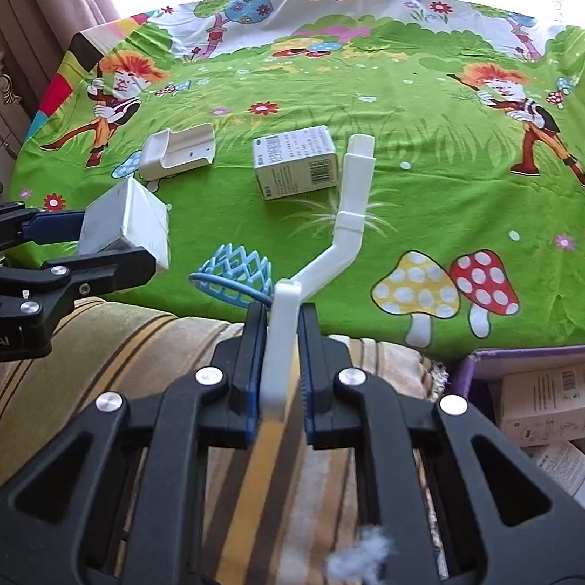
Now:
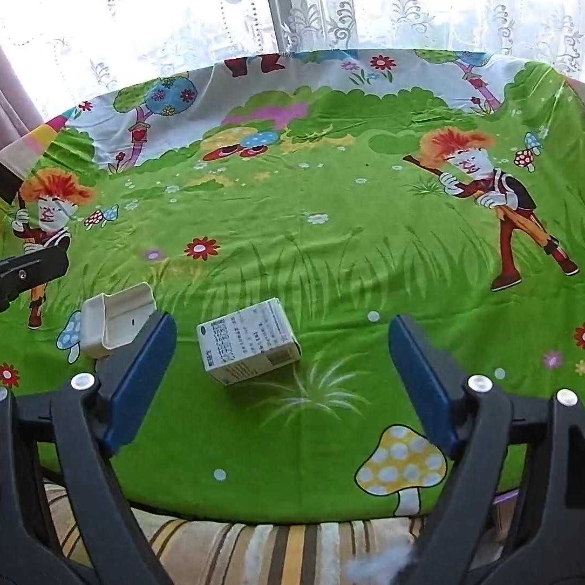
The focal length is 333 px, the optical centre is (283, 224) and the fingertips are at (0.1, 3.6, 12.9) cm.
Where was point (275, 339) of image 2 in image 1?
[320, 150]
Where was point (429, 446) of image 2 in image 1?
[445, 278]
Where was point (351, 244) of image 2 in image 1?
[393, 117]
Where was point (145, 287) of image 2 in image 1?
[209, 127]
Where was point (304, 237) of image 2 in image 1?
[353, 108]
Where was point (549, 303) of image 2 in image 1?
[563, 199]
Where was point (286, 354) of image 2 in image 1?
[326, 169]
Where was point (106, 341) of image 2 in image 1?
[164, 163]
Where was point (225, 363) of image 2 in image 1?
[273, 163]
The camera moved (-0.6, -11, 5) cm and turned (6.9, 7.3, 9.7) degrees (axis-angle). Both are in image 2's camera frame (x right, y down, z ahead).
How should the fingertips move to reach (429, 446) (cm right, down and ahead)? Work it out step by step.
Same point in image 1: (445, 278)
Lens distortion: too large to triangulate
Depth by eye ≈ 18.1 cm
Right of the camera ≈ 10.4 cm
Down from the camera ≈ 15.8 cm
Offset = (right, down, depth) - fingertips = (10.4, 15.8, 18.1) - (0.1, 3.6, 12.9) = (10.3, 12.2, 5.2) cm
If I closed now, would that point be between the fingertips? no
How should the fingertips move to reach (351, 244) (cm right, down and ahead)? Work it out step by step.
Same point in image 1: (393, 117)
Lens distortion: too large to triangulate
Depth by eye ≈ 31.6 cm
Right of the camera = (x - centre x) × depth / focal length = (351 - 283) × 31.6 / 333 = 6.5 cm
Down from the camera = (y - centre y) × depth / focal length = (244 - 224) × 31.6 / 333 = 1.9 cm
Offset = (right, down, depth) - fingertips = (6.5, 1.9, 31.6) - (0.1, 3.6, 12.9) = (6.4, -1.7, 18.7) cm
If I closed now, would that point be between the fingertips? no
